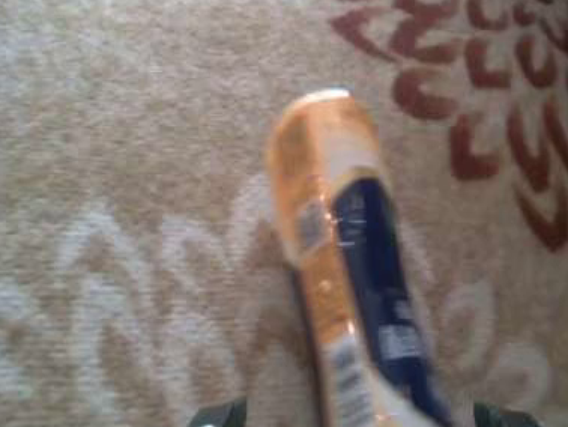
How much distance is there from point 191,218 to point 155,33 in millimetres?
114

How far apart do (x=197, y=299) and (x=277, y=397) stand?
0.056 meters

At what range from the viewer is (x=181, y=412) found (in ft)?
0.746

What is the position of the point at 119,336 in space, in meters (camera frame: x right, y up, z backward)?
(-0.077, -0.044, -0.239)

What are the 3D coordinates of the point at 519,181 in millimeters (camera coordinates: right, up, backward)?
(179, 19, -357)

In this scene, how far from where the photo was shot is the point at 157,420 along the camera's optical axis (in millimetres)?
224

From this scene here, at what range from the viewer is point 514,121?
390 millimetres

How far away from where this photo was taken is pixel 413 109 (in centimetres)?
36.5

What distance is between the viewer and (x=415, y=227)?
0.311 metres

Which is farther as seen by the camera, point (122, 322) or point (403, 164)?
point (403, 164)

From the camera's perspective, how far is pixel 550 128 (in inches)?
15.69

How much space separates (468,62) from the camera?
41.1cm

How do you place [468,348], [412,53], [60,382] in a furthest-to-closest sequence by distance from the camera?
1. [412,53]
2. [468,348]
3. [60,382]

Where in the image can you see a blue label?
(379, 272)

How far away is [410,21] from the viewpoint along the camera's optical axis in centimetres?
41.8

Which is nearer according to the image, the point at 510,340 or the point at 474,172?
the point at 510,340

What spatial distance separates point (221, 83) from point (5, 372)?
178 millimetres

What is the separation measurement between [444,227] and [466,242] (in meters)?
0.017
